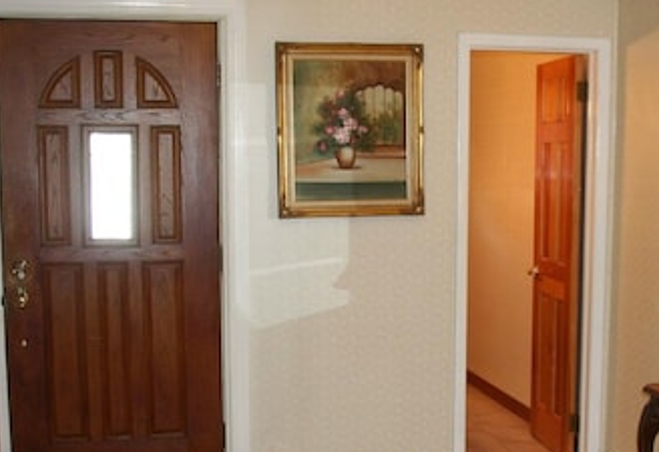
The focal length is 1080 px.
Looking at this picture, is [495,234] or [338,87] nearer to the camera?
[338,87]

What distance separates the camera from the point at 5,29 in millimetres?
4773

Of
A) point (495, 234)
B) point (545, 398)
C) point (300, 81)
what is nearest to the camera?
point (300, 81)

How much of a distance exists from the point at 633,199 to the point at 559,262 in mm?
694

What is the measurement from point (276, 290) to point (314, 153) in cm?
63

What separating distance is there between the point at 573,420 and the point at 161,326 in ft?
6.92

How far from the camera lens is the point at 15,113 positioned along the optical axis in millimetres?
4794

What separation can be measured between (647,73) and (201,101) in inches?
78.7

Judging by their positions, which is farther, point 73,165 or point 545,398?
point 545,398

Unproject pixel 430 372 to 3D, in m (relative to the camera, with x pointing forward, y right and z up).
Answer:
(5.04, 0.48, -0.69)

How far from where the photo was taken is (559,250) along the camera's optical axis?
5496 millimetres

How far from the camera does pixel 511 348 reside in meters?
6.60

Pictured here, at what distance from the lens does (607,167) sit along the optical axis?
5.13 m

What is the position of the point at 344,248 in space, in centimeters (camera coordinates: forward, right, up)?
(491, 7, -10)

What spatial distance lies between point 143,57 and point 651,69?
2248 mm

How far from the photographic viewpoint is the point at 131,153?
4.87 m

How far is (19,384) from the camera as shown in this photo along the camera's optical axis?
191 inches

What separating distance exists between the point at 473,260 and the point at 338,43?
2.81 meters

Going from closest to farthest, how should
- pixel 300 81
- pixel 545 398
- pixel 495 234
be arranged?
pixel 300 81
pixel 545 398
pixel 495 234

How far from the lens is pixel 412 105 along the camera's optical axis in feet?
16.2

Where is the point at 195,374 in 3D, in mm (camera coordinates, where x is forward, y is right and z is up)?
(4955, -611, -684)

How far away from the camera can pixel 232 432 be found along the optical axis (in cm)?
488
